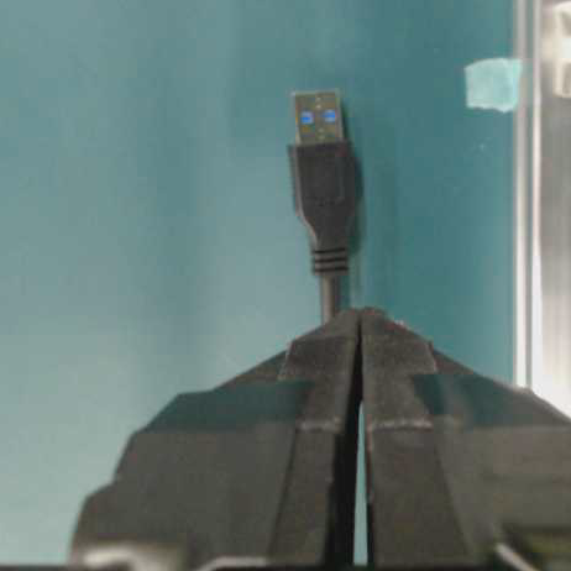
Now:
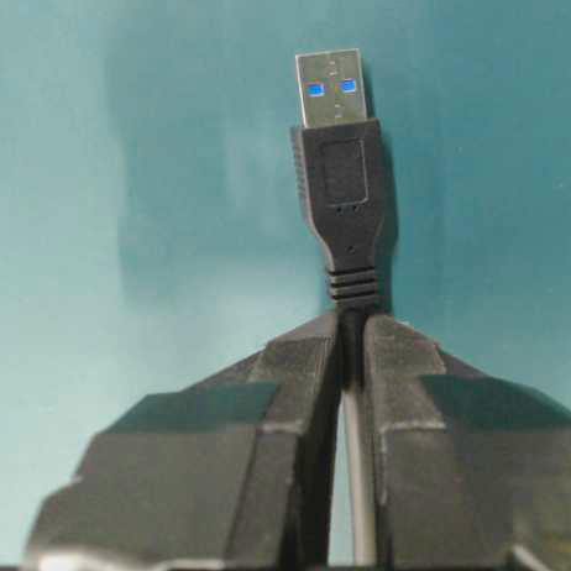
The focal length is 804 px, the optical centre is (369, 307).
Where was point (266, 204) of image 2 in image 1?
[264, 200]
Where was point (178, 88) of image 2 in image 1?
[204, 116]
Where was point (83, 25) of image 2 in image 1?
[140, 72]
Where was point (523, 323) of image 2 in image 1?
[452, 292]
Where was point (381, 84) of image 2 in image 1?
[346, 115]
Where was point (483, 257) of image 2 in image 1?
[422, 241]
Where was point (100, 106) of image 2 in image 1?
[149, 129]
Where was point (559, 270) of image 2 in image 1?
[477, 251]
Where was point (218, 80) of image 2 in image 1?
[232, 111]
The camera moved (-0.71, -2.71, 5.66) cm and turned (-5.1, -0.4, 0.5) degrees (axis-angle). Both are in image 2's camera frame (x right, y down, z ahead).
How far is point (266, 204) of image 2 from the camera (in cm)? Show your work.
Same point in image 1: (264, 200)
Lens distortion: small
Corrected for the turn = (264, 200) rotated by (5.1, 0.4, -0.5) degrees = (267, 127)
Shift in y = 127 - 204 = -77 px
Pixels from centre = 127 - 307 = -180 px
Depth = (focal length * move down - pixels from centre * move ahead) / shift = (804 * (-2.71) - (-180) * 5.66) / (-77) = (-2178.84 - (-1018.8)) / (-77) = -1160.04 / (-77) = 15.1 cm
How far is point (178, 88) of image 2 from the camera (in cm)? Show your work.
Same point in image 1: (204, 116)
Lens distortion: small
Corrected for the turn = (204, 116) rotated by (5.1, 0.4, -0.5) degrees = (204, 40)
Shift in y = 40 - 88 = -48 px
Pixels from centre = 40 - 307 = -267 px
Depth = (focal length * move down - pixels from centre * move ahead) / shift = (804 * (-2.71) - (-267) * 5.66) / (-48) = (-2178.84 - (-1511.22)) / (-48) = -667.62 / (-48) = 13.9 cm
